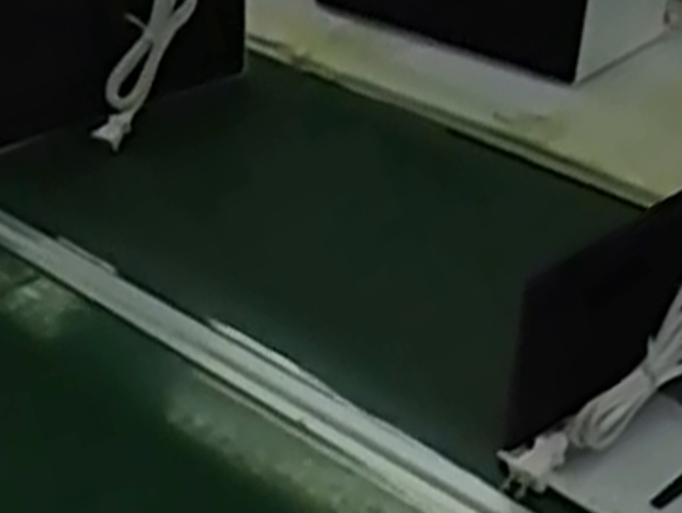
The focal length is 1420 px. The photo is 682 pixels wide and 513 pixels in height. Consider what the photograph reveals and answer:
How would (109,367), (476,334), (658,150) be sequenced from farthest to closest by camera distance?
(476,334)
(658,150)
(109,367)

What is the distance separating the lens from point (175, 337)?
102.4 centimetres

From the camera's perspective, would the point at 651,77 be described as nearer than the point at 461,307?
Yes

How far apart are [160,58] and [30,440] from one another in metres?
0.380

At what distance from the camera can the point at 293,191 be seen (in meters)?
1.468

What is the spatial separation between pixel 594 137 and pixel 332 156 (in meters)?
0.281

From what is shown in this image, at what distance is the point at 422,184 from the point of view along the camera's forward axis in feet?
4.959

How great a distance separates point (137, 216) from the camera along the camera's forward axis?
4.588 feet

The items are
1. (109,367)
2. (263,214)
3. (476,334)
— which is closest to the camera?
(109,367)

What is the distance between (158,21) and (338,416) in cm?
47.6

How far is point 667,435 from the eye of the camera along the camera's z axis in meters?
0.953

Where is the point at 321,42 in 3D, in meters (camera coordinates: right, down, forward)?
(-0.022, -0.237, 1.568)

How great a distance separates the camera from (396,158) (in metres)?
1.482

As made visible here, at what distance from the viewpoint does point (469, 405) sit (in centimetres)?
165.8

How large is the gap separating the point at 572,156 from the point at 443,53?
25.0 centimetres

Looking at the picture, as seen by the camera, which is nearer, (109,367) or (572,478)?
(572,478)

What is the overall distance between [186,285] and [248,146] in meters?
0.172

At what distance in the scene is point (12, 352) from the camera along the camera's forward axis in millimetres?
1138

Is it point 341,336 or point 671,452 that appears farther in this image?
point 341,336

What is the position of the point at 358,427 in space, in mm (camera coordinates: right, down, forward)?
(12, 118, 980)

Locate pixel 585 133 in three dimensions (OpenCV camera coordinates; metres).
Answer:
(0.230, -0.116, 1.328)

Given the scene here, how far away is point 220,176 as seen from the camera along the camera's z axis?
1417mm

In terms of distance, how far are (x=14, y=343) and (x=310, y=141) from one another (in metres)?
0.419
